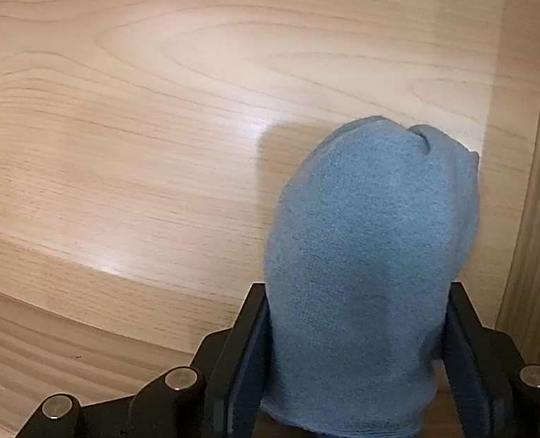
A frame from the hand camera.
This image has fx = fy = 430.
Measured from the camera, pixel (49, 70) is 146 millimeters away.
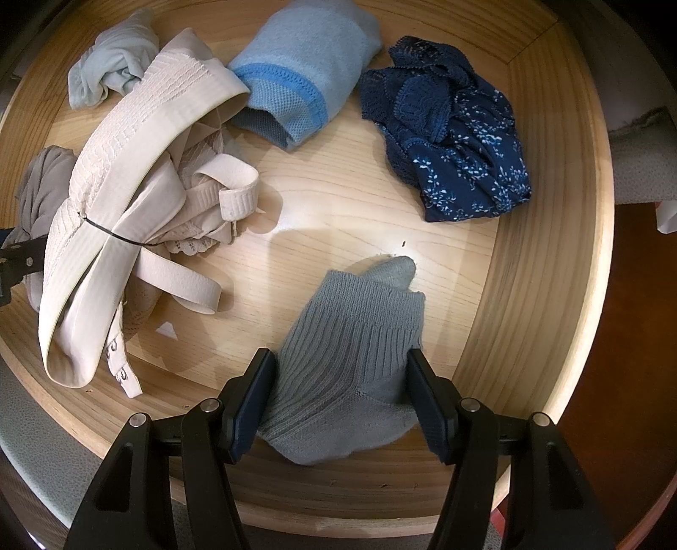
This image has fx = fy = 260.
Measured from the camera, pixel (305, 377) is 101 millimeters away.
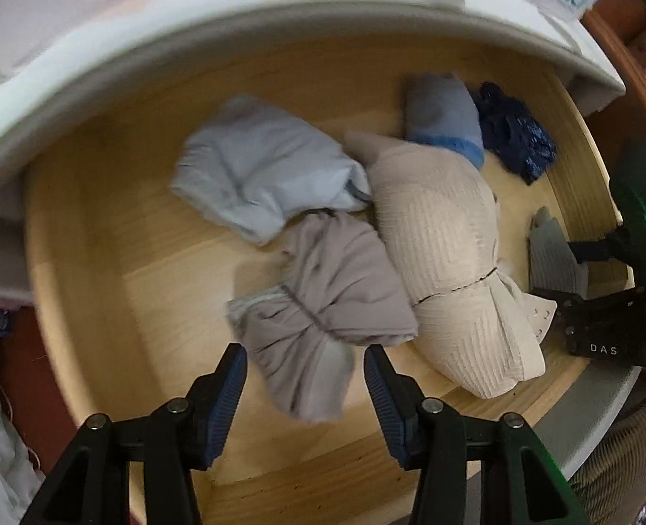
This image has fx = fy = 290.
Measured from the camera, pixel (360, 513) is 96 millimeters away.
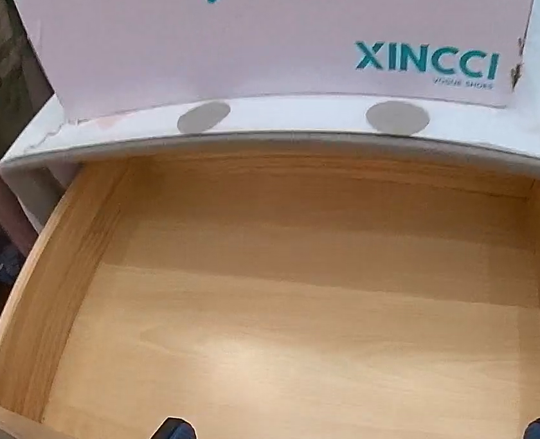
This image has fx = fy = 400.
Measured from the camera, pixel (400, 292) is 279 millimeters away.
